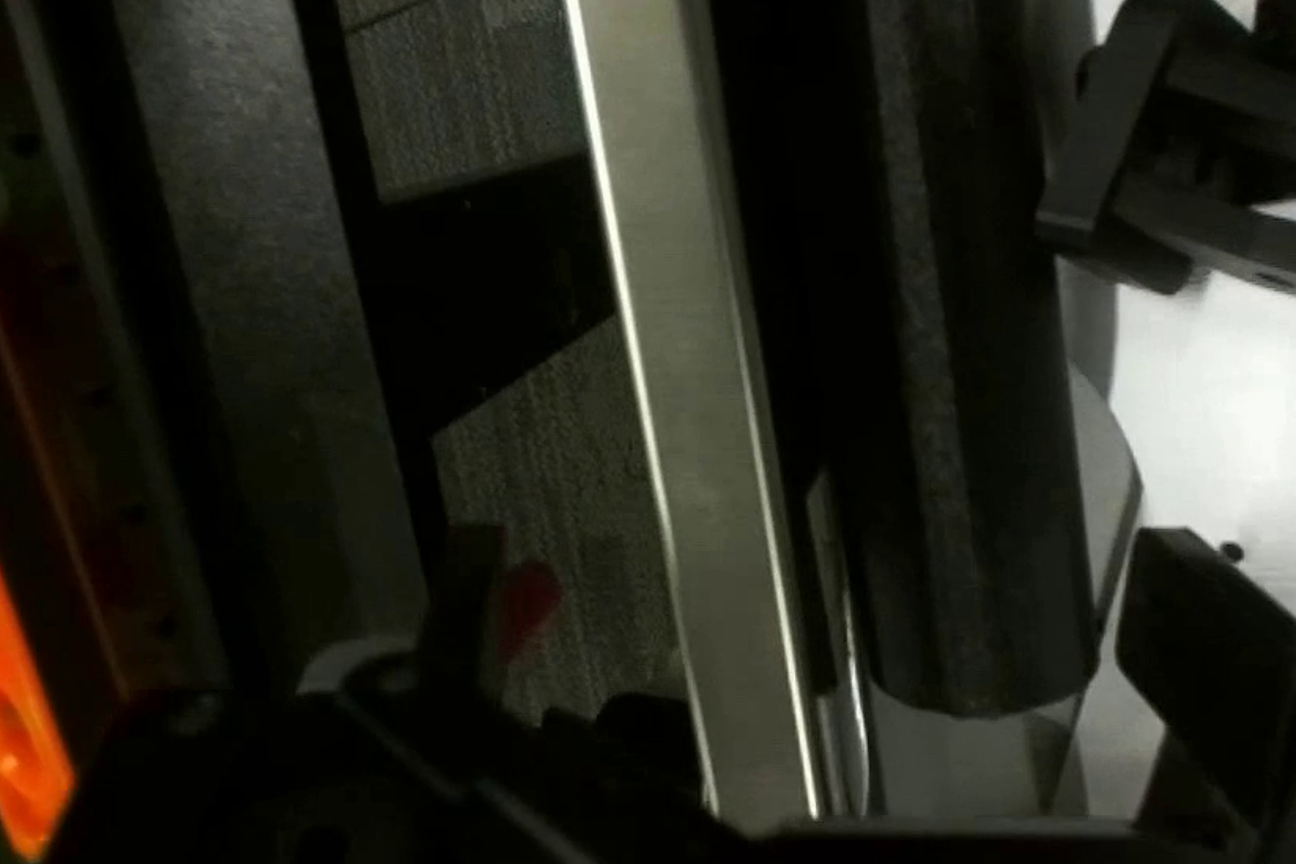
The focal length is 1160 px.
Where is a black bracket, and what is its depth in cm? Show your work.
Location: (1188, 110)
Endpoints: (1174, 291), (1283, 71)
Apparent size = √((1283 − 1174)² + (291 − 71)²) = 246 px
Real size ≈ 3.5 cm
Distance from the camera = focal length × real size / apparent size = 1160 × 3.5 / 246 = 16.5 cm
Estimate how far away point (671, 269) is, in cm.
15.2
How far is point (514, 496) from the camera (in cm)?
108.5
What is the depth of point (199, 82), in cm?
21.4
